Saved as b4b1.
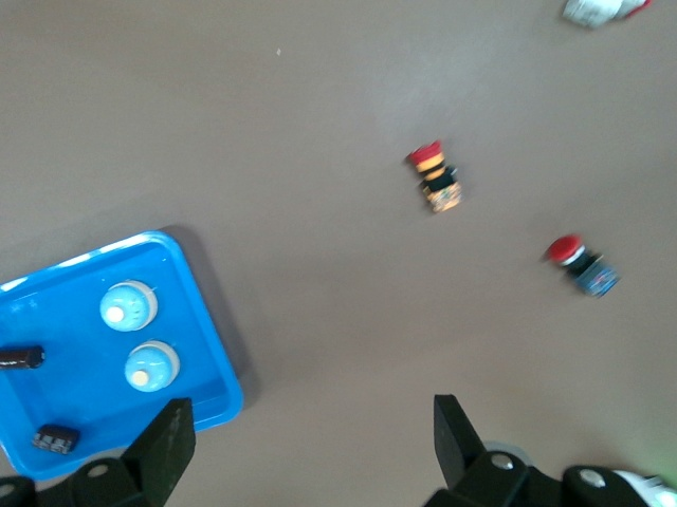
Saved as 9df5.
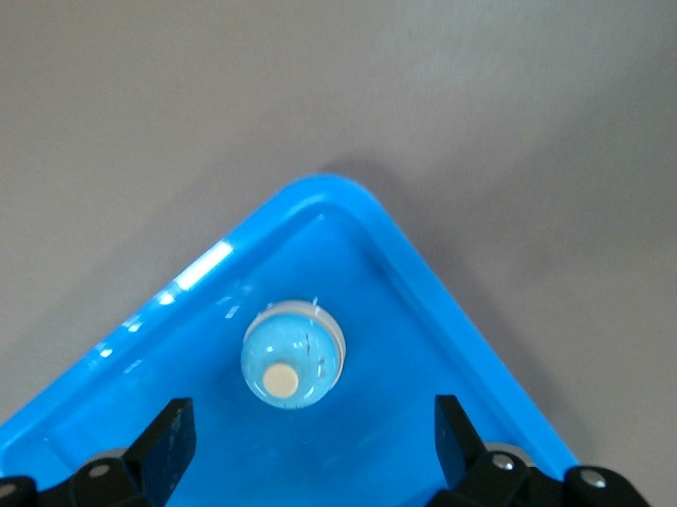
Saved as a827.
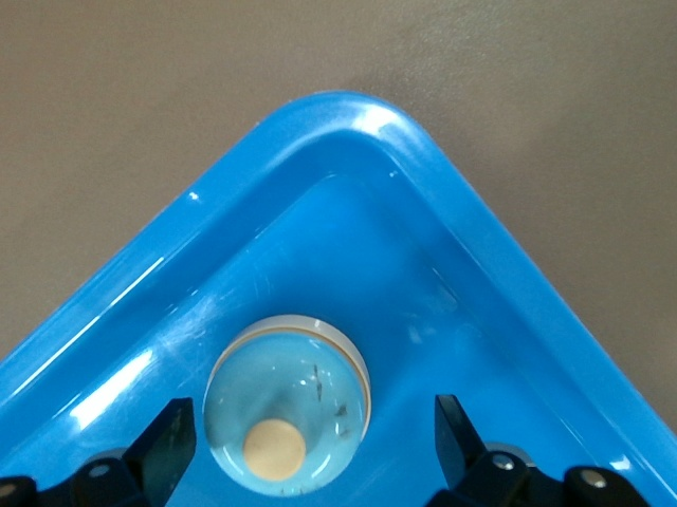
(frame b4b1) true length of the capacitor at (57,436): 5.1 centimeters
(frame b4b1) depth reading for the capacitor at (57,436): 53.1 centimeters
